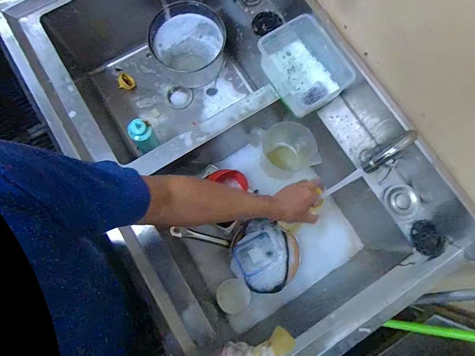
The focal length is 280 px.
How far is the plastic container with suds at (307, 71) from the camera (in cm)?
70.3
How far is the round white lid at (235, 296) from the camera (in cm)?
85.9
